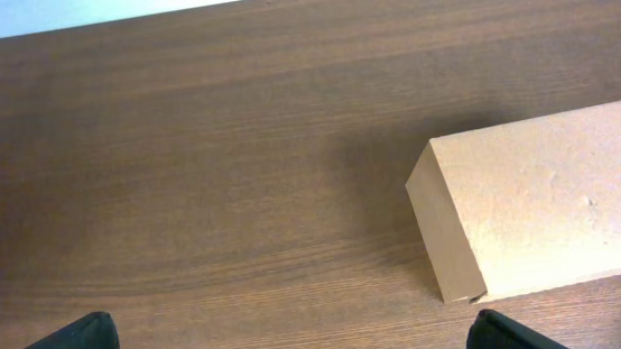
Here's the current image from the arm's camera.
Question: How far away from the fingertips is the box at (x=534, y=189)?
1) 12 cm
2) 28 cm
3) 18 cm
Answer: 2) 28 cm

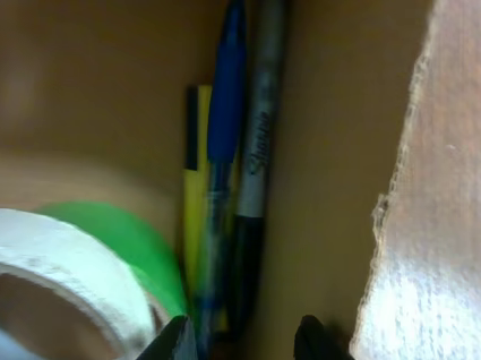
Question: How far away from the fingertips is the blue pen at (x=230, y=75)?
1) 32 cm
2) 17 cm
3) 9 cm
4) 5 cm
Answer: 3) 9 cm

